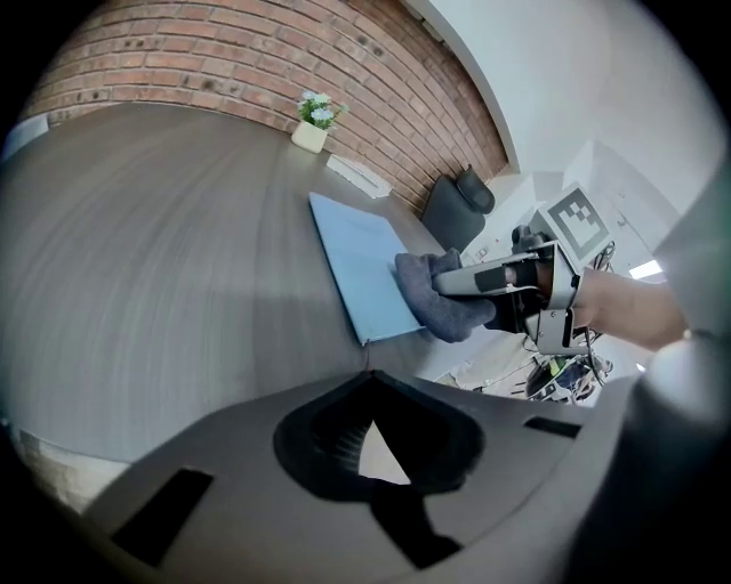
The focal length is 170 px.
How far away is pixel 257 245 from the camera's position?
0.409ft

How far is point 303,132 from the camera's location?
1.299 feet

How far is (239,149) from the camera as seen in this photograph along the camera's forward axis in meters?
0.208

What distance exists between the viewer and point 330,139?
0.545 m

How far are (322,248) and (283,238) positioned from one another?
0.040 meters

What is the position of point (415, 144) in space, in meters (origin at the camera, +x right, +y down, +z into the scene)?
(0.224, -0.677, 0.654)

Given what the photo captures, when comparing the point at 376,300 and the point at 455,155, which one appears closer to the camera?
the point at 376,300

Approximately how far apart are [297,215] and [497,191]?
136.3 cm

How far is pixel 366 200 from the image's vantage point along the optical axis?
0.389 m

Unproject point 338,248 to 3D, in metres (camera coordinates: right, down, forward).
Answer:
(-0.030, -0.042, 0.174)

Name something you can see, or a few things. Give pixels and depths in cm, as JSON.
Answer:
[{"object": "notebook", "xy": [359, 261], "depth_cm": 17.9}, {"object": "cloth", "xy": [433, 299], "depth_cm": 17.0}]

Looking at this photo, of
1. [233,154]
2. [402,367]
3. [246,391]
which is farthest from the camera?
[233,154]

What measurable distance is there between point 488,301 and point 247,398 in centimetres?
20.9

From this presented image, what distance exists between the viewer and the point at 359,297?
14.7 centimetres

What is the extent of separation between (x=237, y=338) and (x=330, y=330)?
0.060 metres

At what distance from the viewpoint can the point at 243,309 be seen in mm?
91

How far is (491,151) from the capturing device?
0.756 m

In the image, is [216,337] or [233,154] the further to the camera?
[233,154]
